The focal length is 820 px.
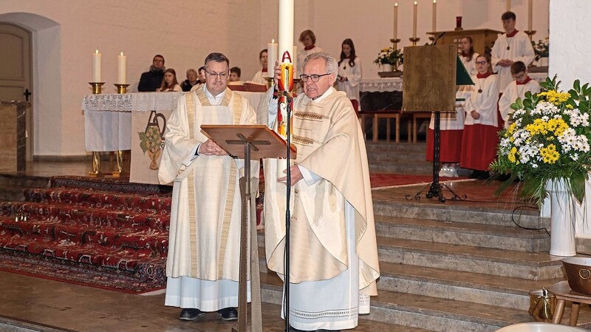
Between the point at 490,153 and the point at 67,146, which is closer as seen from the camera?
the point at 490,153

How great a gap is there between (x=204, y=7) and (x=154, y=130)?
7.48 meters

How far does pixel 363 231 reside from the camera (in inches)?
201

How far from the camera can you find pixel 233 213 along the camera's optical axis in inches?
223

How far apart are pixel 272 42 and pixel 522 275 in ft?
10.1

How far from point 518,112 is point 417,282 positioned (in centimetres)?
141

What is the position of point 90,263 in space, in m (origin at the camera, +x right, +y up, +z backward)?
(-1.82, -0.87, -7.25)

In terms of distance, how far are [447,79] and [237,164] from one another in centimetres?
255

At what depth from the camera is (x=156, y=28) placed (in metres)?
14.8

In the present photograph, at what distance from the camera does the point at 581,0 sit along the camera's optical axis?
6230 mm

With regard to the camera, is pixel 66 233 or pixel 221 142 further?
pixel 66 233

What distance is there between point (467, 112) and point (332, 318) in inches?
221

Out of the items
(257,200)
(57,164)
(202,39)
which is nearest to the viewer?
(257,200)

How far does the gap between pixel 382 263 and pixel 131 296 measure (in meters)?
1.95

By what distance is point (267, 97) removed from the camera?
523 cm

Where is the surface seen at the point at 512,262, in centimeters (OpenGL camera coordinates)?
(152, -67, -571)

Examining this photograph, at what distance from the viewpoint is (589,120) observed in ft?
18.5

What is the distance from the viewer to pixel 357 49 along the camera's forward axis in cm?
1579

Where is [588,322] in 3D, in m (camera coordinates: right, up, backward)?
(1.82, -0.97, -5.08)

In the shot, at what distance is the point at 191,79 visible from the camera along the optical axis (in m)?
13.3

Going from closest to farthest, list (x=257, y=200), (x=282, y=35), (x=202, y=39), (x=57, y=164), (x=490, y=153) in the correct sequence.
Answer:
(x=282, y=35), (x=257, y=200), (x=490, y=153), (x=57, y=164), (x=202, y=39)

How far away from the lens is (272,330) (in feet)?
17.6

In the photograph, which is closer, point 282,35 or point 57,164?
point 282,35
